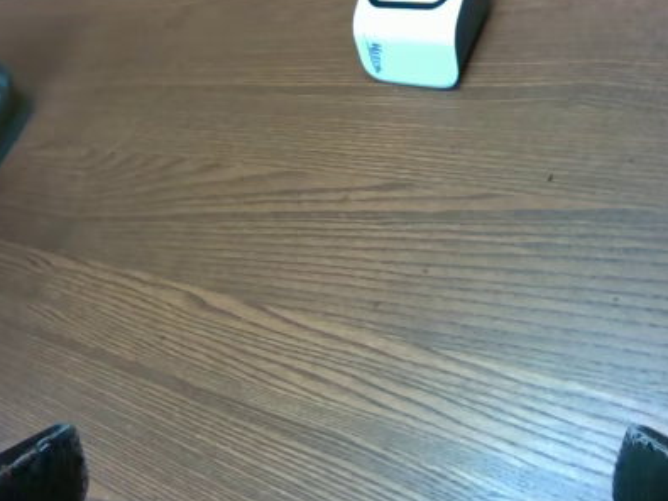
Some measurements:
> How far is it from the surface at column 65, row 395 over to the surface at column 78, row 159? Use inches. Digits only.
10.6
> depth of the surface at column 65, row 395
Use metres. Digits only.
0.466
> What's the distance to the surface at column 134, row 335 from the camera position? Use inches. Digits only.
18.3
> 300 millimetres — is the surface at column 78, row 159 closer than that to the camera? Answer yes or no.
no
